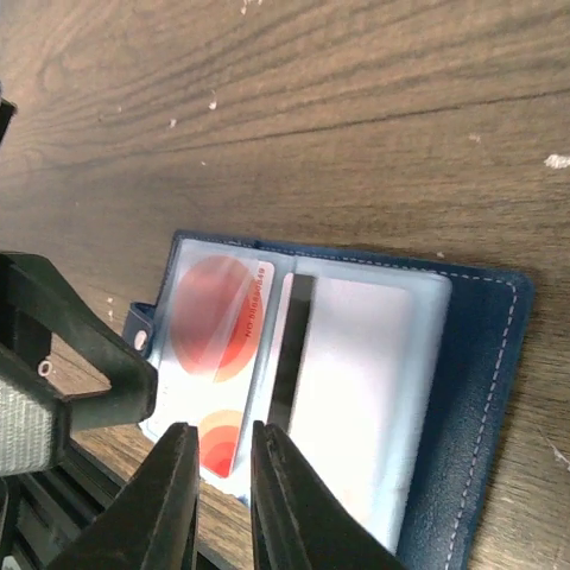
Let me know if the card holder @ (481, 392) or the credit cards @ (214, 315) is nearer to the fingertips. -> card holder
